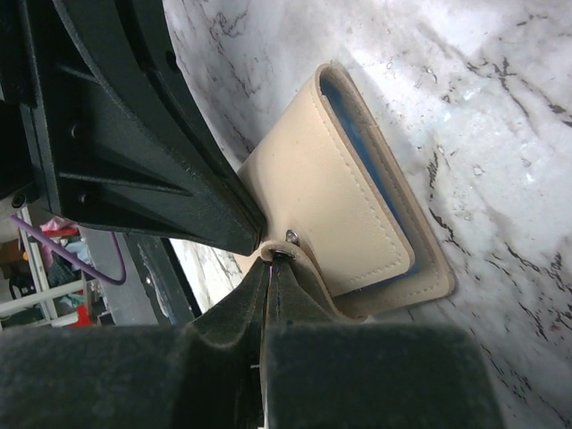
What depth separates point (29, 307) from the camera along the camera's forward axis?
1752 millimetres

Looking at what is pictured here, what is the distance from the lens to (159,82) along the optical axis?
0.129 m

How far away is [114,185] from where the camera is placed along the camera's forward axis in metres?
0.146

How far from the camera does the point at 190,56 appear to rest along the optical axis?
203 millimetres

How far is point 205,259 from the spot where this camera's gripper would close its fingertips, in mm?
127

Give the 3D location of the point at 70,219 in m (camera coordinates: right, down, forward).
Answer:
(-0.090, 0.001, 0.143)

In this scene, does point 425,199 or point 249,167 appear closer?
point 425,199

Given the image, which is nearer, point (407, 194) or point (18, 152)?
point (407, 194)

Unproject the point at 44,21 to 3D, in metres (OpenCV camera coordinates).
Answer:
(-0.072, -0.057, 0.102)

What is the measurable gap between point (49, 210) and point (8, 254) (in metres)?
2.393

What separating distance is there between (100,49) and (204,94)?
98 mm

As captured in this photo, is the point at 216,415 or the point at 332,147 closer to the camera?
the point at 216,415

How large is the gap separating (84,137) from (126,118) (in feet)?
0.071

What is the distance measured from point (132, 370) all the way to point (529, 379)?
10.8 cm

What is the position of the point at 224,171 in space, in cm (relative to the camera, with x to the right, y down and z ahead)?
(-2.7, -1.9, 14.5)

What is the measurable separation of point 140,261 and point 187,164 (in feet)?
1.065

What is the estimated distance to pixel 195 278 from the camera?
0.944ft

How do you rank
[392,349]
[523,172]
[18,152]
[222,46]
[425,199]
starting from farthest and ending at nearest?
[222,46] → [18,152] → [425,199] → [523,172] → [392,349]

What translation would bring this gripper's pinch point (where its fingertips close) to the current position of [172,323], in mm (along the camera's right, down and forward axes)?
(-119, 95, 225)

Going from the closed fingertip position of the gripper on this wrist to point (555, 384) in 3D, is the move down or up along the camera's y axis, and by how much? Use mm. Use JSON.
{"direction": "down", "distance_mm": 24}

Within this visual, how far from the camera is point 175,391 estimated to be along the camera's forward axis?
0.111 feet

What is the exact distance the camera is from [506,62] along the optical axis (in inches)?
3.23

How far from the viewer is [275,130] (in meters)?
0.132

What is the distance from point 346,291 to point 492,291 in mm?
45

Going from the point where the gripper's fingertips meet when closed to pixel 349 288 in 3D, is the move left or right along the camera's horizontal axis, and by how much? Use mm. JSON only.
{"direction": "right", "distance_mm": 27}

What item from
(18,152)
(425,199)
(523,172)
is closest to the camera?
(523,172)

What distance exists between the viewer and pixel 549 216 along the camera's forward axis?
0.271ft
